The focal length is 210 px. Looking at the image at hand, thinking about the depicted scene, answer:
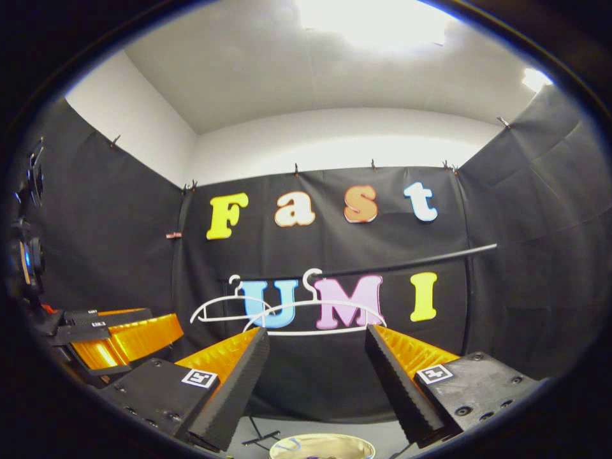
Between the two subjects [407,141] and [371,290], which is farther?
[407,141]

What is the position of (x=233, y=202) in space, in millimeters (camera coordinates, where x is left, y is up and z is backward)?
(453, 193, -1212)

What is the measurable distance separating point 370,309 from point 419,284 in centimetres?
31.0

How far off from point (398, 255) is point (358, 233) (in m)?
0.261

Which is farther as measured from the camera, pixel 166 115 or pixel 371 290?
pixel 166 115

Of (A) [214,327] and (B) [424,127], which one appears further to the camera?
(B) [424,127]

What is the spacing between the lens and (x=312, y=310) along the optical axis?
0.938m

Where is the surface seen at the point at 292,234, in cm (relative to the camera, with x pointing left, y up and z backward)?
(7.4, -3.3, -110.6)

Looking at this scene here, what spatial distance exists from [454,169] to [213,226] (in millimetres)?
1817

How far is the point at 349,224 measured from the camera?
111.0cm

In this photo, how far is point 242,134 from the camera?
80.52 inches

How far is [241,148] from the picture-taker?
1939 millimetres

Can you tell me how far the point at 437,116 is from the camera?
1.967 metres

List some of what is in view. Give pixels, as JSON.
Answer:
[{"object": "laundry hamper", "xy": [321, 444]}]

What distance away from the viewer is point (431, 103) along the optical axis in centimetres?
185.3

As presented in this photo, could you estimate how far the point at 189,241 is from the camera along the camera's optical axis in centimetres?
111.5

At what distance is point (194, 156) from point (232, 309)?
2.003 m

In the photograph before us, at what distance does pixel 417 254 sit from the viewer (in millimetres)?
1001
